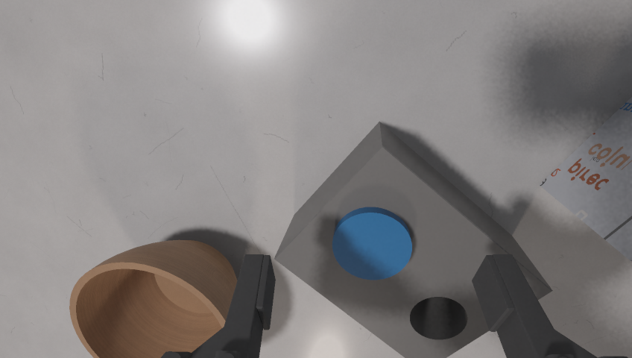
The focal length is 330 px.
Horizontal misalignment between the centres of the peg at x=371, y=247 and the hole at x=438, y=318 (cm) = 5.9
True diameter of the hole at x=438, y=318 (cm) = 3.0
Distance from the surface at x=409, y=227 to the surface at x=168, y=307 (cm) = 20.8
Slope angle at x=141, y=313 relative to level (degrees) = 66
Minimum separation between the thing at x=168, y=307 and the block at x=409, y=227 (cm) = 4.5
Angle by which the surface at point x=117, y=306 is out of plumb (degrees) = 20
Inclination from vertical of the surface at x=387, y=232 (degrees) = 90
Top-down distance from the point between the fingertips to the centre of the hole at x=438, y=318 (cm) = 7.0
